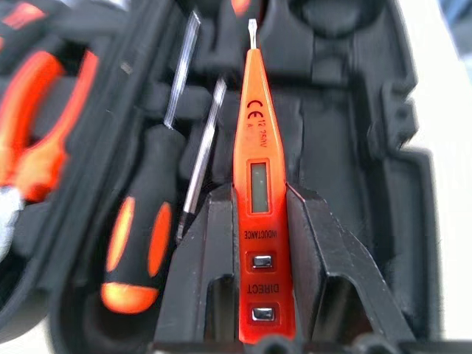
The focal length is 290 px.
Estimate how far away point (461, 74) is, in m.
0.182
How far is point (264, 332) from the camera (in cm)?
8.0
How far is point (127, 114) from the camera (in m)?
0.143
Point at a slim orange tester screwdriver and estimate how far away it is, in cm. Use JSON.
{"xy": [266, 287], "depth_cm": 8.2}
